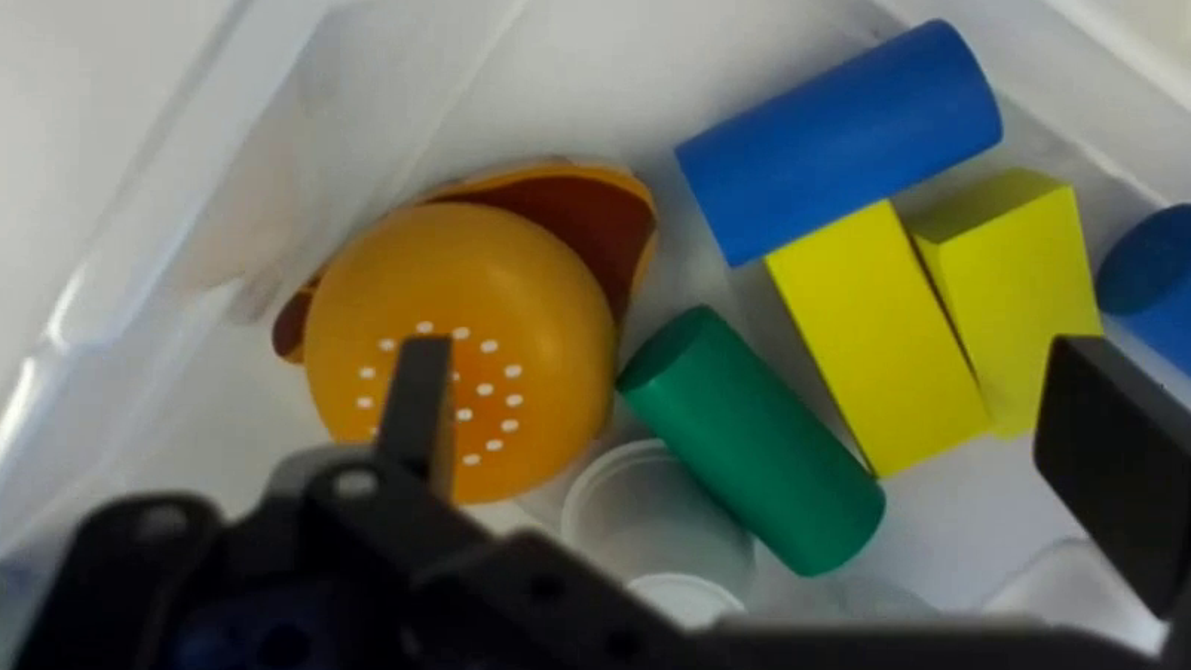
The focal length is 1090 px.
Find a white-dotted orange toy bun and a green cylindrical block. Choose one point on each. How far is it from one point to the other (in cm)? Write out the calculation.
White-dotted orange toy bun: at (472, 308), depth ≈ 22.7 cm
Green cylindrical block: at (752, 443), depth ≈ 23.6 cm
Gap in the image plane ≈ 6.7 cm
Depth gap = 23.6 − 22.7 = 0.9 cm
Total distance = √(gap in the image plane² + depth gap²) = √(6.7² + 0.9²) = 6.8 cm
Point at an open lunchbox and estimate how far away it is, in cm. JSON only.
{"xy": [248, 64], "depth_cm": 13.9}
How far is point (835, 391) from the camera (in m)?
0.240
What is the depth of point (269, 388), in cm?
27.0
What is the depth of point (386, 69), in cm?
25.0
